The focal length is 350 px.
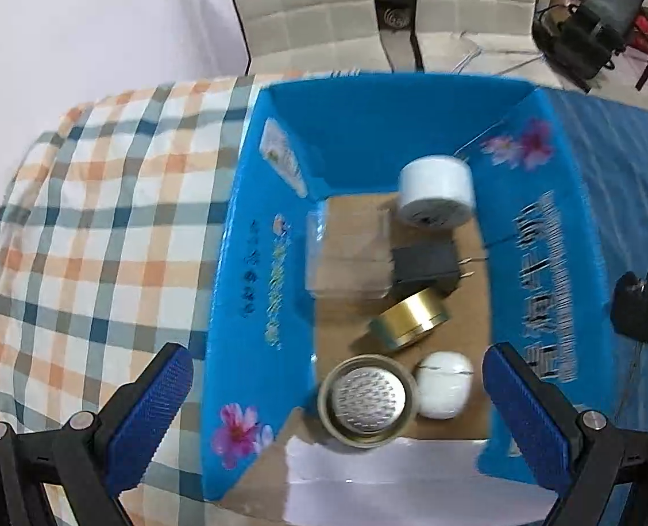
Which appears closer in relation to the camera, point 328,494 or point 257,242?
point 328,494

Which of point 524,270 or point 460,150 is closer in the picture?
point 524,270

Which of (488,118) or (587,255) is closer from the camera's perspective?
(587,255)

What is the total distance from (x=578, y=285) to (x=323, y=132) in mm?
248

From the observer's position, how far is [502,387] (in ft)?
0.312

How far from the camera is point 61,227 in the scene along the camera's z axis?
1.313ft

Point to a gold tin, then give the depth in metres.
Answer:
[409, 318], 0.251 metres

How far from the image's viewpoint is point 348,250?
0.330 metres

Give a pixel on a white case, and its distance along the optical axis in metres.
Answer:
(444, 385), 0.255 metres

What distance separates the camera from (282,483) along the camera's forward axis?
21.0cm

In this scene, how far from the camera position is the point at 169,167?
1.337 ft

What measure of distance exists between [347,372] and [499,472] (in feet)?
0.493

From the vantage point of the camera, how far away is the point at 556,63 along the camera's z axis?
4.111 ft

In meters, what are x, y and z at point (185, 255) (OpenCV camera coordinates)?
(-0.150, -0.007, 0.363)

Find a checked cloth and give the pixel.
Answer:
(93, 218)

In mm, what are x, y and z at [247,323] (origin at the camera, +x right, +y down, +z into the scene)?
(-53, 42, 240)

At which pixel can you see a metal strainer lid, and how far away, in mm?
(369, 402), 229 mm

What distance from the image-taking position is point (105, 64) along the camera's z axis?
55.4 cm

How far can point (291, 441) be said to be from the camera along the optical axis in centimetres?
25.3

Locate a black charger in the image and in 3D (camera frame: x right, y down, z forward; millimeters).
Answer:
[424, 267], at (77, 4, 263)

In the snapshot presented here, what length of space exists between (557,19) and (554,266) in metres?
1.925

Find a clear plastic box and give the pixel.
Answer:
(346, 252)

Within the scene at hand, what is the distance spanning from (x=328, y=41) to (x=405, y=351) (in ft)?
3.107
